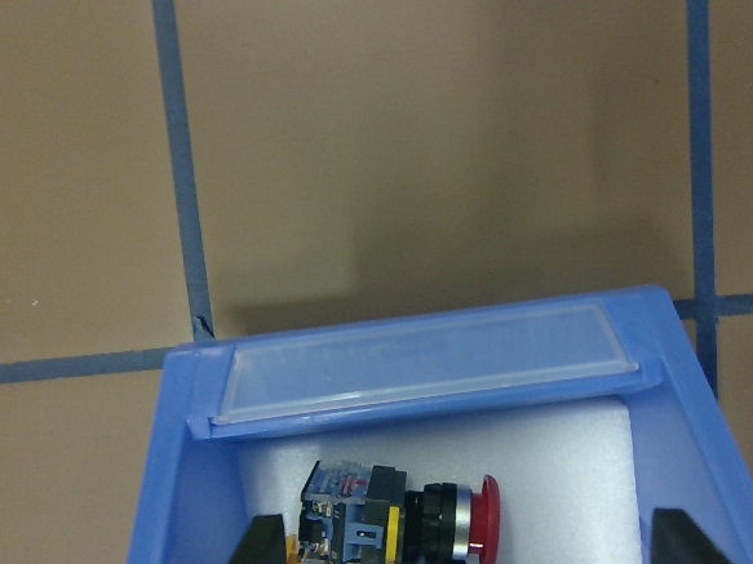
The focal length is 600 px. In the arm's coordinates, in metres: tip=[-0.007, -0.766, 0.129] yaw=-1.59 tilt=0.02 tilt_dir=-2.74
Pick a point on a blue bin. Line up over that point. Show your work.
Blue bin: at (237, 396)
Spot straight below the gripper: (443, 414)
Error right in the picture ≈ -0.078 m
Error up in the picture ≈ 0.019 m
Picture right, in the arm's axes = (cos(yaw), sin(yaw)) = (cos(-1.59), sin(-1.59)) = (-0.019, -1.000)
Picture up, in the arm's axes = (-sin(yaw), cos(yaw)) = (1.000, -0.019)
Move = error right × picture right + error up × picture up = -0.078 × (-0.019, -1.000) + 0.019 × (1.000, -0.019) = (0.020, 0.078) m
Goal = tip + move = (-0.007, -0.766) + (0.020, 0.078) = (0.013, -0.688) m
Distance to move = √(0.020² + 0.078²) = 0.081 m
Lined up already (within 0.02 m)? 0.081 ≥ 0.02, so no
